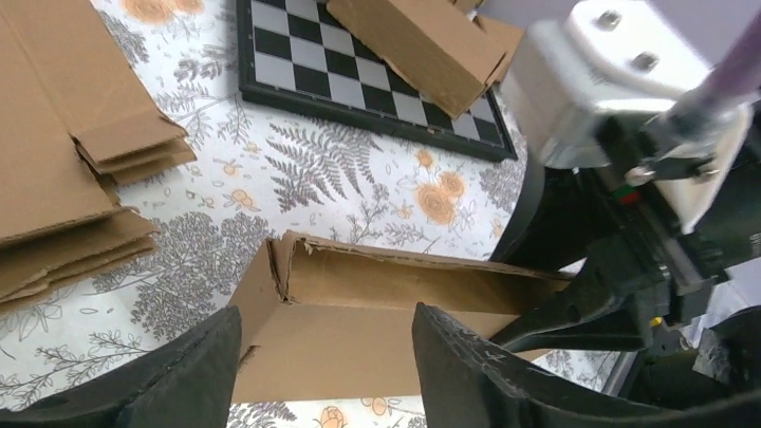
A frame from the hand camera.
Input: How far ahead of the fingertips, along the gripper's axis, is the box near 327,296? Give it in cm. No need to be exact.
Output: Something like 2 centimeters.
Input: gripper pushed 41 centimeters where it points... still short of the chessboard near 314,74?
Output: No.
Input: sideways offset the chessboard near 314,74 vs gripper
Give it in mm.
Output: Roughly 16 millimeters left for the chessboard near 314,74.
